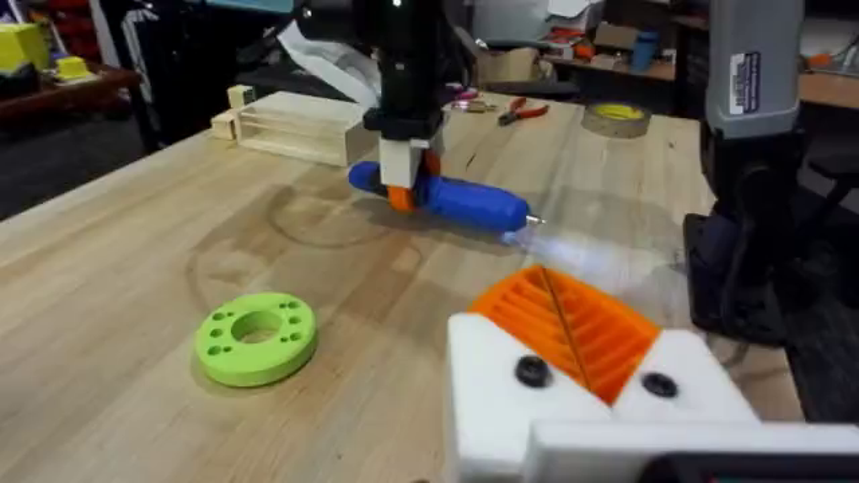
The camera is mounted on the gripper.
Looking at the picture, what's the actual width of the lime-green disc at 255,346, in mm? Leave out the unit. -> 86
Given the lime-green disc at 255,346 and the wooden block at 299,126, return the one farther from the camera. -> wooden block
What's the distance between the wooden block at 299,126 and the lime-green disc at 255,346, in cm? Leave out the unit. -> 41.4
